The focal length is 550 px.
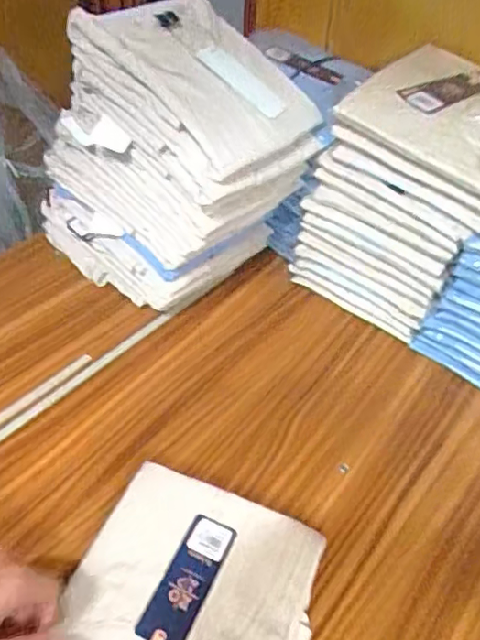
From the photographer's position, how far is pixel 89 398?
697 millimetres

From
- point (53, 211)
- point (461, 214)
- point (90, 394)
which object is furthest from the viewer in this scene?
point (53, 211)

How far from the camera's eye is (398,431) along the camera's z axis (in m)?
0.668

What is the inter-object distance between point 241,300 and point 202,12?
0.384 meters

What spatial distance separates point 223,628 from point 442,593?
21.7 centimetres

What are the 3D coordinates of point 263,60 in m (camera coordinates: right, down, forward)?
(0.031, -0.345, 0.734)

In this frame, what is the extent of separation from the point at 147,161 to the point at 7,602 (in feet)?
1.526

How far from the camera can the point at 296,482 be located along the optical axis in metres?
0.619

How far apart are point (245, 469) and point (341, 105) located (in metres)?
0.428

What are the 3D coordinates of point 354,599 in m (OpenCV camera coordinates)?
(0.110, 0.268, 0.531)

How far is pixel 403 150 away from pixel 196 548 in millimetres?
470

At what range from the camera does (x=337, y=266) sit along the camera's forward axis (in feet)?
2.525

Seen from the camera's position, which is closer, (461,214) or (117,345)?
(461,214)

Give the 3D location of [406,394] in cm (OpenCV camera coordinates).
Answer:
(21.4, 9.5, 70.5)

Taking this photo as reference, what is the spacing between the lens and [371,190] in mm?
665

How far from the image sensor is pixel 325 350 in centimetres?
75.9

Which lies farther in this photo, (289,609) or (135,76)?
(135,76)

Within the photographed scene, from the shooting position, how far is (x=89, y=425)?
2.187 ft

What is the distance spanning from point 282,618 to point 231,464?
0.184 m

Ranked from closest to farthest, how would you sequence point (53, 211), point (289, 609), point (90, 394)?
point (289, 609), point (90, 394), point (53, 211)

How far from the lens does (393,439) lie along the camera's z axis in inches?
25.93

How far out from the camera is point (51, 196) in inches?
32.25

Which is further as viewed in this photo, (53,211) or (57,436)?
(53,211)
